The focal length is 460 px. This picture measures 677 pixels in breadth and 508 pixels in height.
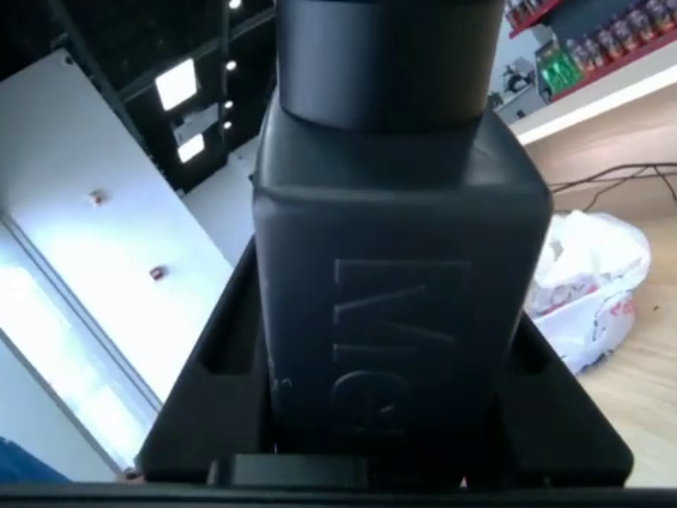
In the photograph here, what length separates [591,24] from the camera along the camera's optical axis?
6.423 ft

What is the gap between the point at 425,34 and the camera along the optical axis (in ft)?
0.179

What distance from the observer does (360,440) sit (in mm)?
77

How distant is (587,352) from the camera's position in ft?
1.450

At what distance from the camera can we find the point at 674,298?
455 millimetres

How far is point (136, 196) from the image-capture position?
3.313 meters

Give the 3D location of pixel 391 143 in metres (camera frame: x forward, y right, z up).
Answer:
(0.060, 0.007, 0.015)

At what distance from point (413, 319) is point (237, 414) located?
0.032 meters

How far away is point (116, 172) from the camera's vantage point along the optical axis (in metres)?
3.279

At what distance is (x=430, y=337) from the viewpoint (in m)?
0.064

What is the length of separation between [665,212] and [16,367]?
2.495 meters

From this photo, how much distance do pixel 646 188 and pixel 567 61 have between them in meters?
1.411

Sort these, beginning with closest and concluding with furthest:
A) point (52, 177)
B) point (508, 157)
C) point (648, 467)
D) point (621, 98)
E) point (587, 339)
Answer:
point (508, 157), point (648, 467), point (587, 339), point (621, 98), point (52, 177)

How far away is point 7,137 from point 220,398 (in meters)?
3.870

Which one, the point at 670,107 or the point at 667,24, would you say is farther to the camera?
the point at 667,24

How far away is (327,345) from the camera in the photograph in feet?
0.211

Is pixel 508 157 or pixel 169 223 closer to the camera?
pixel 508 157

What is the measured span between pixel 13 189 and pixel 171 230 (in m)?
1.081

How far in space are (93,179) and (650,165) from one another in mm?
3412

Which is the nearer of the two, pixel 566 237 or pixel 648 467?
pixel 648 467

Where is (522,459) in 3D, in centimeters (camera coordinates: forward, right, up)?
(6.6, 2.6, -2.9)

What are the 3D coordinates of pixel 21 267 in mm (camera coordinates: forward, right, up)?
(3100, -2197, -93)

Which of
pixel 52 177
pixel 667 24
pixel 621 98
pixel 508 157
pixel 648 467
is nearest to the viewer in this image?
pixel 508 157
